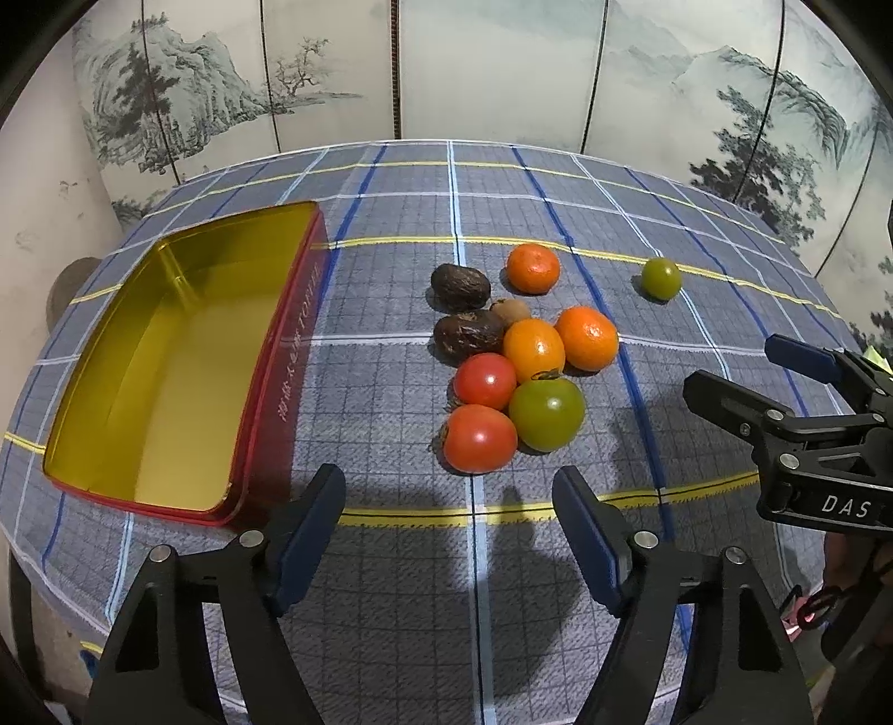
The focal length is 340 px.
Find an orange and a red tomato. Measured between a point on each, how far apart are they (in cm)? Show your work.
Orange: pixel (587, 333), depth ≈ 17.8 cm
Red tomato: pixel (481, 439), depth ≈ 14.4 cm
Gap in the image plane ≈ 8.1 cm
Depth gap = 17.8 − 14.4 = 3.4 cm
Total distance = √(gap in the image plane² + depth gap²) = √(8.1² + 3.4²) = 8.8 cm
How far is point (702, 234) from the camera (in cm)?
34.4
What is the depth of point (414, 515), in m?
0.148
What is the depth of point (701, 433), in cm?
17.2
